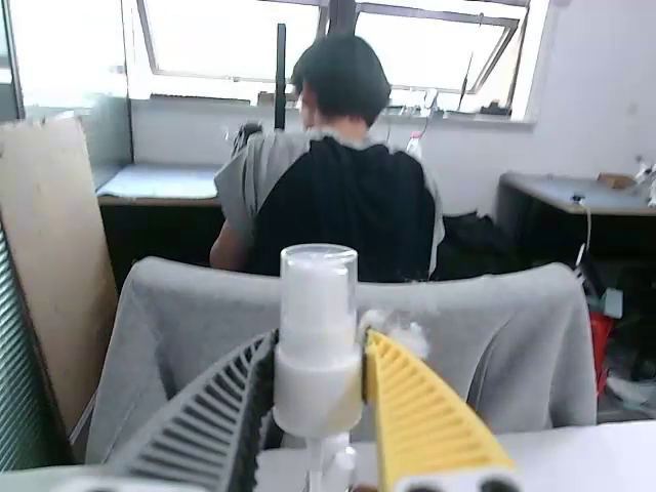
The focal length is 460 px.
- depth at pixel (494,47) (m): 1.94
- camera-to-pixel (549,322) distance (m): 0.51
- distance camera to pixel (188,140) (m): 1.84
